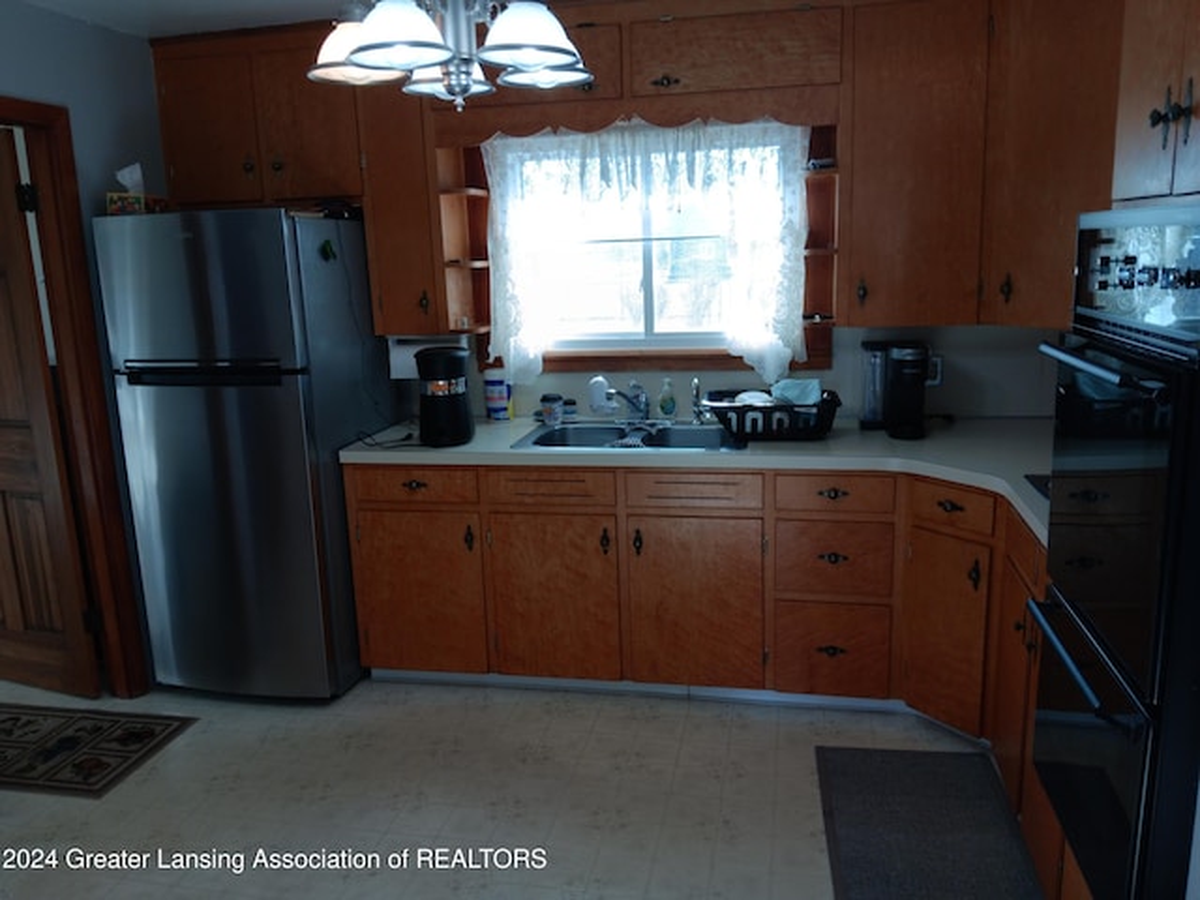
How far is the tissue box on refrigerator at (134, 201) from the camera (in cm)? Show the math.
Opposite edges: (105, 203), (169, 203)
Real size ≈ 20.8 cm
Apparent size = 169 - 105 = 64 px
Focal length ≈ 920 px
Distance from the camera = focal length * real size / apparent size = 920 * 20.8 / 64 = 299.0 cm
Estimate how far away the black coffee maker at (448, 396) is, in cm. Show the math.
Opposite edges: (441, 346), (447, 447)
Real size ≈ 34.3 cm
Apparent size = sqrt((447 - 441)^2 + (447 - 346)^2) = 101 px
Distance from the camera = focal length * real size / apparent size = 920 * 34.3 / 101 = 312.4 cm
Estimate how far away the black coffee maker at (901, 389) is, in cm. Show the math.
Opposite edges: (896, 340), (896, 438)
Real size ≈ 31.6 cm
Apparent size = 438 - 340 = 98 px
Distance from the camera = focal length * real size / apparent size = 920 * 31.6 / 98 = 296.7 cm
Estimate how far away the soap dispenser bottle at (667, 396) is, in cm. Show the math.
Opposite edges: (667, 377), (667, 419)
Real size ≈ 15.4 cm
Apparent size = 419 - 377 = 42 px
Distance from the camera = focal length * real size / apparent size = 920 * 15.4 / 42 = 337.3 cm
